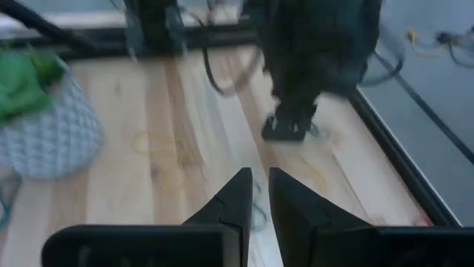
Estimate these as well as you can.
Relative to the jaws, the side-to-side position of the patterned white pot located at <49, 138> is 24.0 cm to the left.
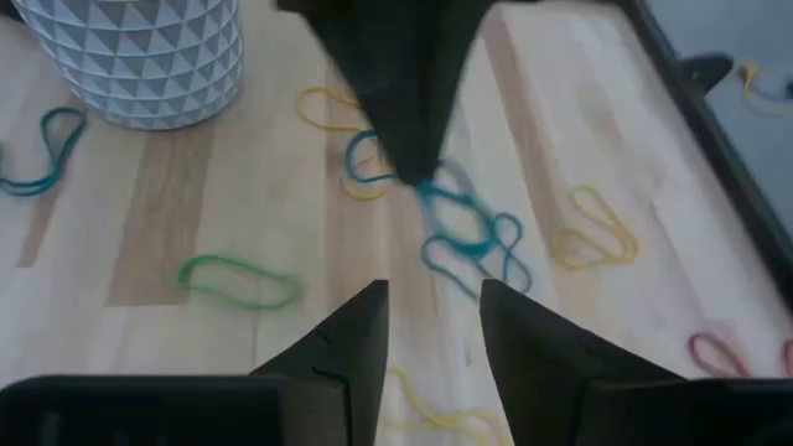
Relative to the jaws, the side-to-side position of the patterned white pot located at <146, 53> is 16.7 cm to the left.
